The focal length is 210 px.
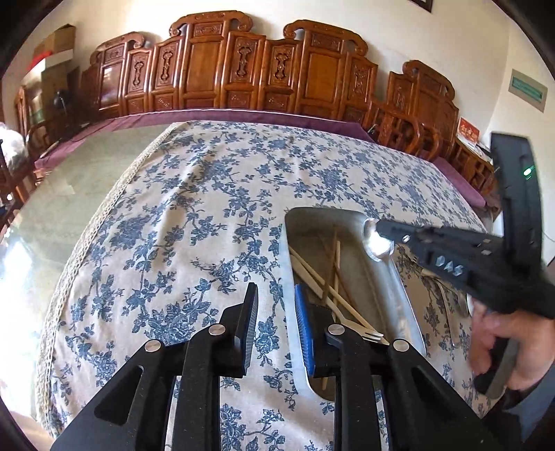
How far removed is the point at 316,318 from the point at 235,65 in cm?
134.5

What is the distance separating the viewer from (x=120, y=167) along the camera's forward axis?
1.198 ft

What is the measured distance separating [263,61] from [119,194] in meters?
1.13

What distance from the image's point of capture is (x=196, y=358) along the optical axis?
0.06 metres

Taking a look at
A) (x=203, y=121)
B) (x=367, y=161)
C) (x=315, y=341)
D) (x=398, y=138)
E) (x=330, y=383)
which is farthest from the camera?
(x=398, y=138)

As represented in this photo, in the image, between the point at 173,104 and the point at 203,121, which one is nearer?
the point at 203,121

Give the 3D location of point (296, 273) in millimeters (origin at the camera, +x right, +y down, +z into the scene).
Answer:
(22, 43, 246)

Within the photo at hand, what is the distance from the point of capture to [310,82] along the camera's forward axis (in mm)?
1003

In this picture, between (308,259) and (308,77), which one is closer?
(308,259)

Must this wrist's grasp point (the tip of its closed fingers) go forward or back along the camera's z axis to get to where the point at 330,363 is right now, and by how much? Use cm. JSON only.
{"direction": "back", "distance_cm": 6.8}

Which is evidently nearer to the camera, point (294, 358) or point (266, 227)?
point (294, 358)

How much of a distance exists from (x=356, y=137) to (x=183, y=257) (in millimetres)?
1030

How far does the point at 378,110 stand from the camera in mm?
976

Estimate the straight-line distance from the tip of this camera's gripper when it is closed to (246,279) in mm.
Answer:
115

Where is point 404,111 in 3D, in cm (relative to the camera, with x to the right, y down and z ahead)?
(86.4, -84.3, 107.2)

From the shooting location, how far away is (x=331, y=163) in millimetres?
464

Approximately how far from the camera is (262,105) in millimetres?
1083

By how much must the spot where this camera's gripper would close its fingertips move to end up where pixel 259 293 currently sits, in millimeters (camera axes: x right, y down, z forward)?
(-19, 28, 98)

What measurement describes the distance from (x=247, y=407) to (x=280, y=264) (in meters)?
0.17

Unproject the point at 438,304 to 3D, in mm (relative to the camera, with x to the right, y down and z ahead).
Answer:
(243, 104, 241)

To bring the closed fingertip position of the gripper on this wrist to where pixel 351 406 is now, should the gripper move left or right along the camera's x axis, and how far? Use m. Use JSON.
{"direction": "right", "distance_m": 0.021}

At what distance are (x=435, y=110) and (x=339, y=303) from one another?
167.8cm

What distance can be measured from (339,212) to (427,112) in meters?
1.53

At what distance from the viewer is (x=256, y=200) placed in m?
0.34

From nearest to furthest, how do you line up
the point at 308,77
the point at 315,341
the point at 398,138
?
the point at 315,341 → the point at 398,138 → the point at 308,77

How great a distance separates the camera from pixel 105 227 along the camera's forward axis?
25.2 centimetres

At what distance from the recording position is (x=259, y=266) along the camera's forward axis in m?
0.25
